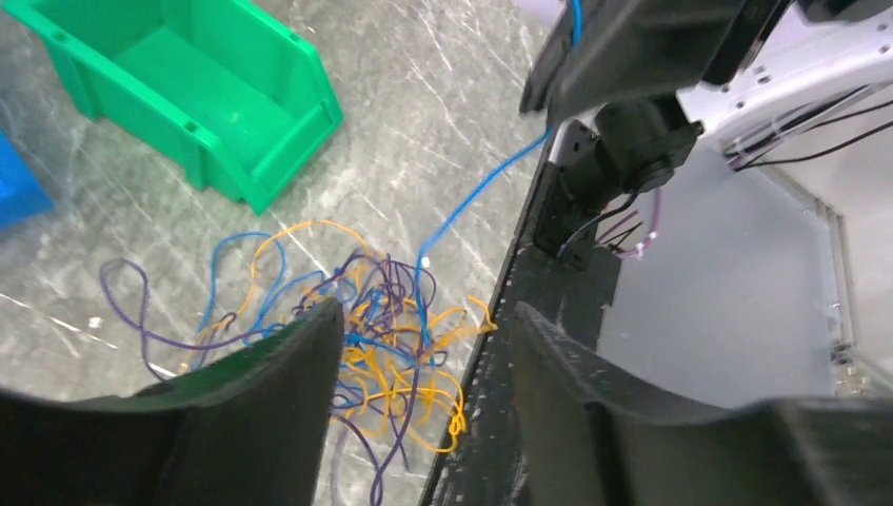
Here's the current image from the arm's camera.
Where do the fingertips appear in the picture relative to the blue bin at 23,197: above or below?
below
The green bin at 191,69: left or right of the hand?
left
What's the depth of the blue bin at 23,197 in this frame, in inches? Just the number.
10.3
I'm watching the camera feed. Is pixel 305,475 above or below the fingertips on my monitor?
below
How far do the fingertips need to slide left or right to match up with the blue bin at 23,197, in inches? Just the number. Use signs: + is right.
-9.5
